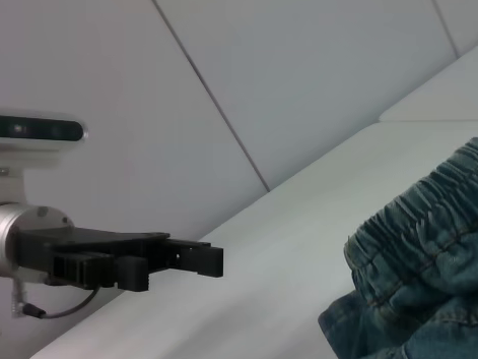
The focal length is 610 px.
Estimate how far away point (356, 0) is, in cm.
93.0
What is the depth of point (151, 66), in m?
0.812
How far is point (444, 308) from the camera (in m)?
0.365
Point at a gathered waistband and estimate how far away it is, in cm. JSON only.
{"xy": [401, 240], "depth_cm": 38.9}
